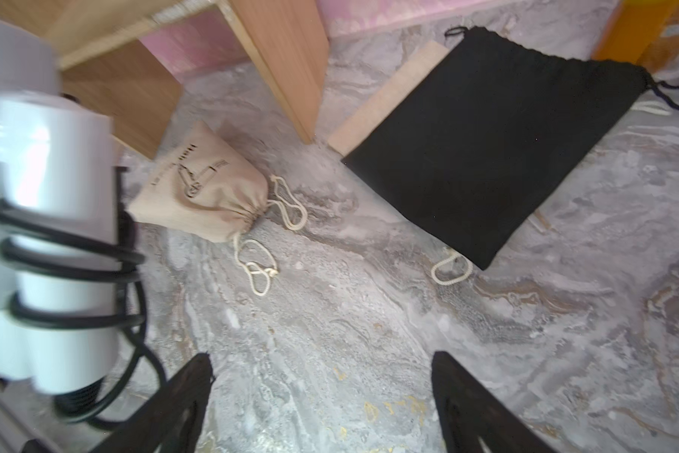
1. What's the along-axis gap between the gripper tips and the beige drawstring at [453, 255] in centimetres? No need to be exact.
16 cm from the fingertips.
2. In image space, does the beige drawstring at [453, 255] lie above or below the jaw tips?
In the image, the beige drawstring at [453, 255] is above the jaw tips.
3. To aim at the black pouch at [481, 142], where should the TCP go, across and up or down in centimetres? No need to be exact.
Move 18 cm to the right and 4 cm up to align with the black pouch at [481, 142].
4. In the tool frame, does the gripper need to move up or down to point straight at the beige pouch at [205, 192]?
For pointing at the beige pouch at [205, 192], the required vertical shift in the gripper frame is down.
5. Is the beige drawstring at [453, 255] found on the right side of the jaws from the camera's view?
Yes
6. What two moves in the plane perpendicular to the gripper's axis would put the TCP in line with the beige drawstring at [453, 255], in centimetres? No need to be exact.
The in-plane displacement from the gripper axis to the beige drawstring at [453, 255] amounts to 14 cm to the right and 6 cm down.
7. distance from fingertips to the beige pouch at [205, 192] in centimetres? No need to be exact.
roughly 31 cm
